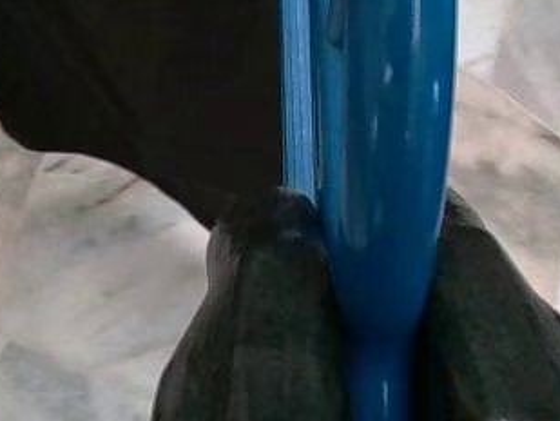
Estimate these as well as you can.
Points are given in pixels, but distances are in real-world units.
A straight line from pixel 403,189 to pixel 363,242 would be 0.6 cm long.
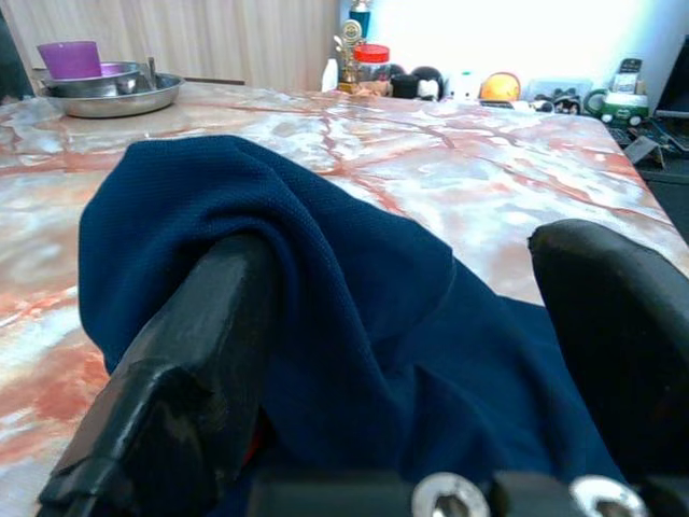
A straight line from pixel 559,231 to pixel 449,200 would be 29.0 cm long.
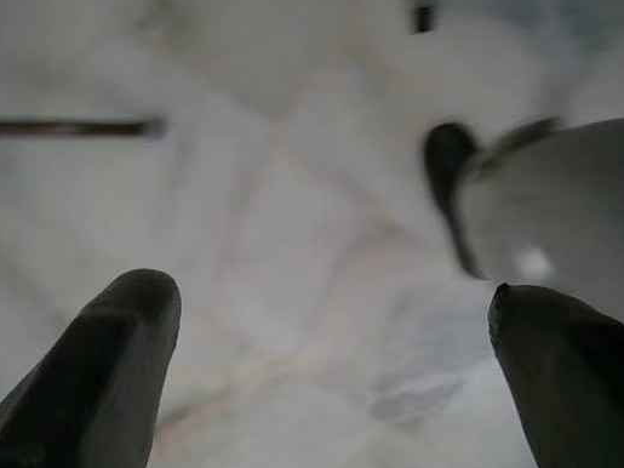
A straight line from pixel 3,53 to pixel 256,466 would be 78.0 cm long.
